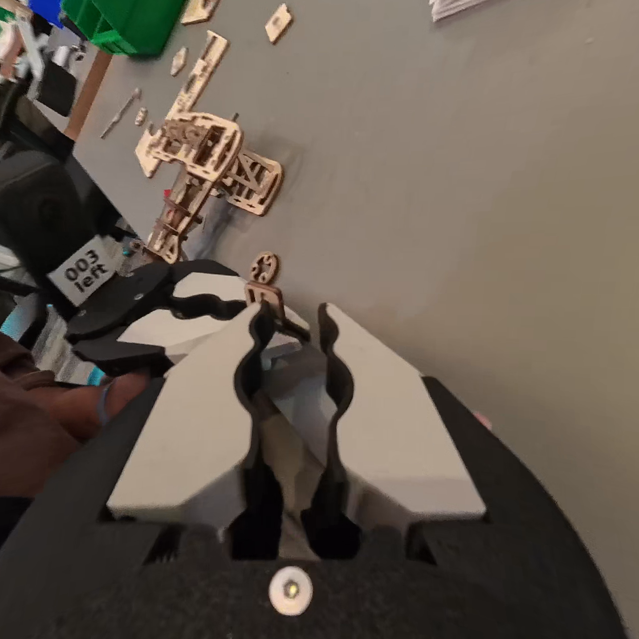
distance from camera to the spot at (524,631)? [cm] Roughly is fine. Leave out the unit. 4
Give me the depth of the spot at (615,307). [cm] Roughly is fine. Leave out the unit. 13
Of the spot at (22,88) and the spot at (347,380), which one is farther from the camera? spot at (22,88)
How far are the spot at (558,185) and the spot at (615,307) from each other? [cm] Roughly is fine. Leave out the unit. 5
distance from the spot at (22,88) to the spot at (417,16)? [cm] Roughly is fine. Leave out the unit. 171
From the camera, how far is the spot at (301,212)? [cm] Roughly is fine. Leave out the unit. 24
Tell me if the spot at (417,16) is farther away than the spot at (558,185). Answer yes or no. yes
How far apart are the spot at (347,380) and the spot at (301,212) in real space, point to point? [cm] Roughly is fine. Leave out the unit. 17
